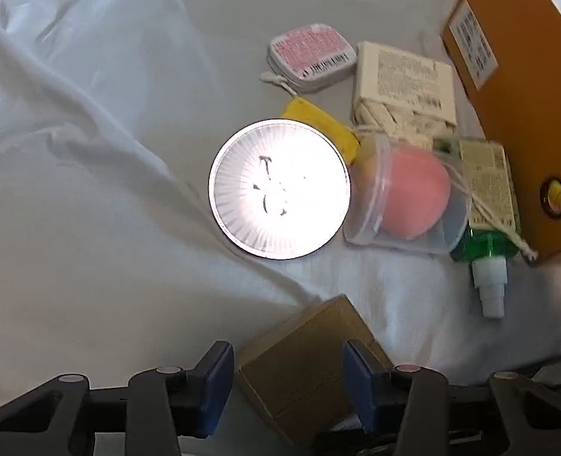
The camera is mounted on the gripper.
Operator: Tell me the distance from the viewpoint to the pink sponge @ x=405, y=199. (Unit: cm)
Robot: 23.0cm
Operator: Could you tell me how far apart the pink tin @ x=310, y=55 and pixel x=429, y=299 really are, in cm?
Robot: 18.4cm
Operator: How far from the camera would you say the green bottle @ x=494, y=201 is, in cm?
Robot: 26.2cm
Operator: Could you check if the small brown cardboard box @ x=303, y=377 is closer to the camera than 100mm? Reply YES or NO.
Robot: NO
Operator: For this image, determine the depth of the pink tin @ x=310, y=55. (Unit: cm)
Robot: 29.7cm
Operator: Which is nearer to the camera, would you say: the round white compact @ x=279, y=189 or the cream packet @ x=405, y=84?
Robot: the round white compact
